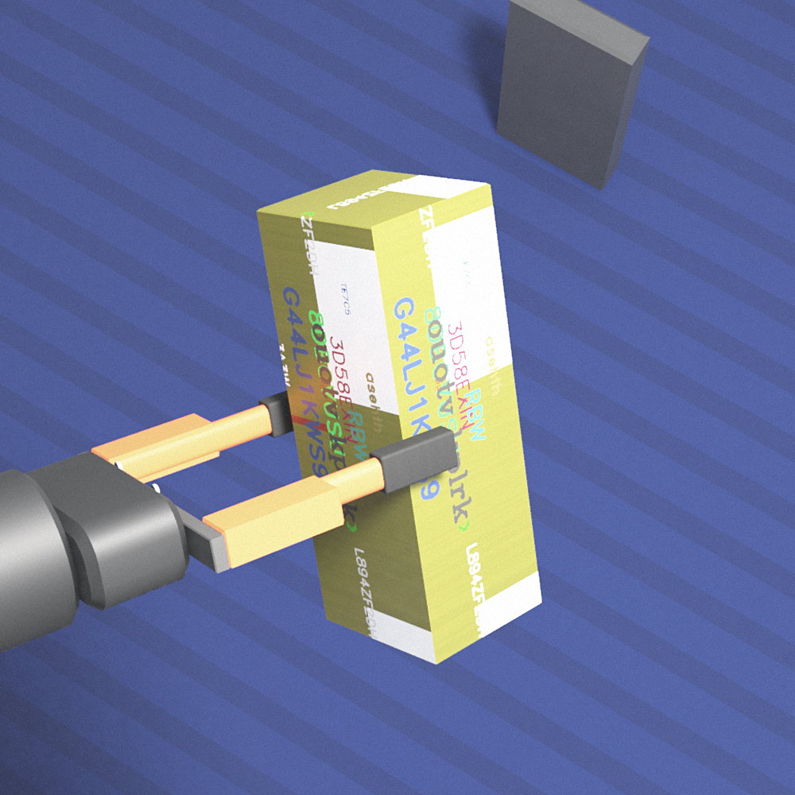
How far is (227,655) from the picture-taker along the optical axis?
164.8cm

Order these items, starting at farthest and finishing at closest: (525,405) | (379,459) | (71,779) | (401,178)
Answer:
1. (525,405)
2. (71,779)
3. (401,178)
4. (379,459)

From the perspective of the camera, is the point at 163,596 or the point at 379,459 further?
the point at 163,596

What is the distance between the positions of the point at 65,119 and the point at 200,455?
1143 mm

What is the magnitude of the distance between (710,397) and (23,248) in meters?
0.698

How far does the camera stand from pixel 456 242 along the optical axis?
706mm

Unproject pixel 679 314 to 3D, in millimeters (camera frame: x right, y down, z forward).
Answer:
(278, -82, 1750)

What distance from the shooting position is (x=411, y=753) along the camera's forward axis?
161.9 centimetres

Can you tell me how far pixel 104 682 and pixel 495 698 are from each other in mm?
362

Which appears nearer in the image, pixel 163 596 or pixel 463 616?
pixel 463 616

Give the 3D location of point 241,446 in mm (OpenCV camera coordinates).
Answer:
(-151, 47, 1711)

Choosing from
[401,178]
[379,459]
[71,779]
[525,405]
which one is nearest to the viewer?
[379,459]

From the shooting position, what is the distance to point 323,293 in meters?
0.711

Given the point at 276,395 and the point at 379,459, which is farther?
the point at 276,395

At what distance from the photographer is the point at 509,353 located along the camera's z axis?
0.738 metres

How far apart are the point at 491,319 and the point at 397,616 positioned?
0.132 metres

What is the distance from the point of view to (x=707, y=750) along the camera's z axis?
161.7cm

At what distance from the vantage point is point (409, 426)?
0.706 meters

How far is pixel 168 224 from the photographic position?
1784 mm

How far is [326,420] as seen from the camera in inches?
29.13

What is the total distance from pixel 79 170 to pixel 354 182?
1.109 m

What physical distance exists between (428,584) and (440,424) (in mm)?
67

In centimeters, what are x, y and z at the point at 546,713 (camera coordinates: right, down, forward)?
(13.7, 29.1, 162.9)
